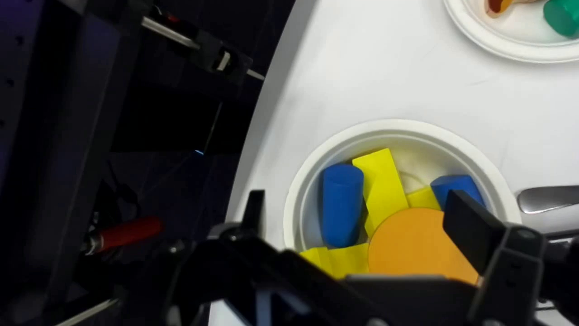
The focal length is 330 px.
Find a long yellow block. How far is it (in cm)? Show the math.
Location: (386, 183)
Edge pixels: (364, 198), (403, 186)
Apparent size = √((403 − 364)² + (198 − 186)²) = 41 px
Actual size ≈ 2.9 cm
Depth = focal length × actual size / apparent size = 330 × 2.9 / 41 = 23.3 cm
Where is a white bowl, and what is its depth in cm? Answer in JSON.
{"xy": [393, 125], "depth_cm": 22.7}
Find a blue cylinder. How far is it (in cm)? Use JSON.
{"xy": [342, 206], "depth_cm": 24.3}
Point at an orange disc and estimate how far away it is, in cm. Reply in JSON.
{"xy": [419, 240], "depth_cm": 22.2}
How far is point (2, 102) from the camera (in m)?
0.20
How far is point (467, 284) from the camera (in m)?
0.10
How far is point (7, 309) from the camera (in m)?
0.22
